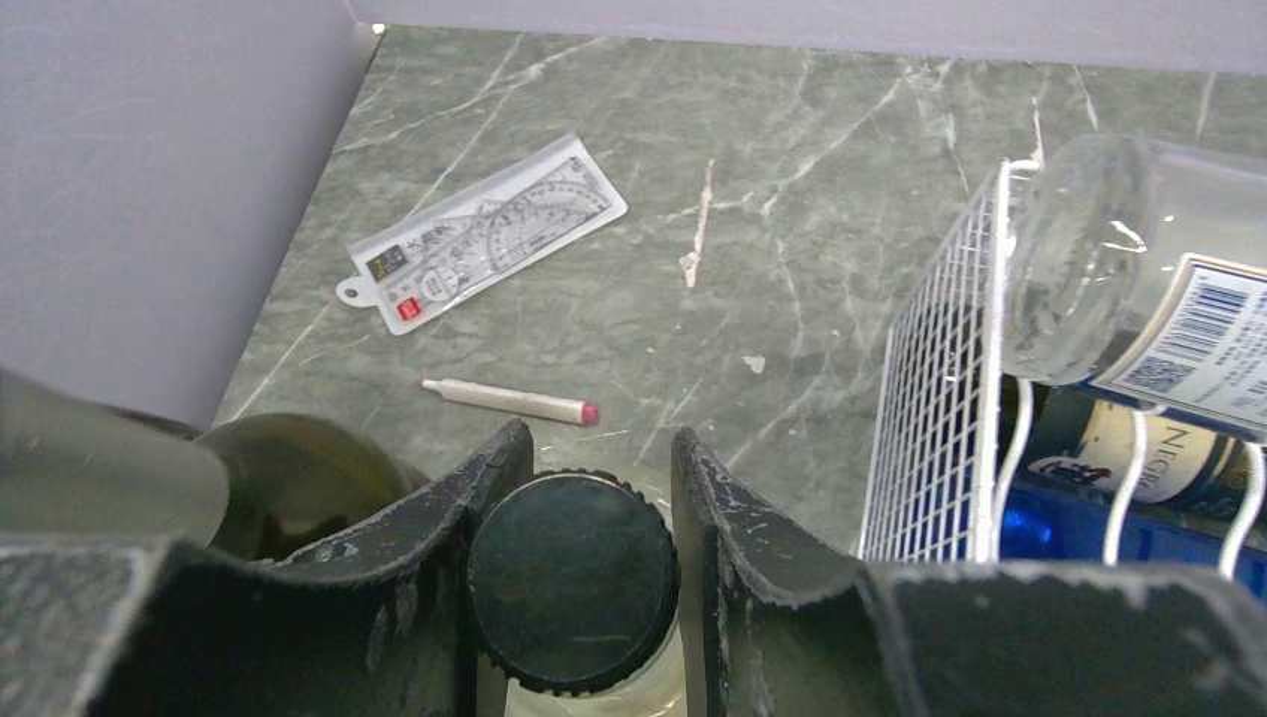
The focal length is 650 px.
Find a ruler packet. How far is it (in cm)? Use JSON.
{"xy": [486, 232], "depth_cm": 43.2}
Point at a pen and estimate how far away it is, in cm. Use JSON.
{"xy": [508, 401], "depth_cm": 37.8}
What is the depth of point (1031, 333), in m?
0.219
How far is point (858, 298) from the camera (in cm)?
39.9
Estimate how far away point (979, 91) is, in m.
0.462
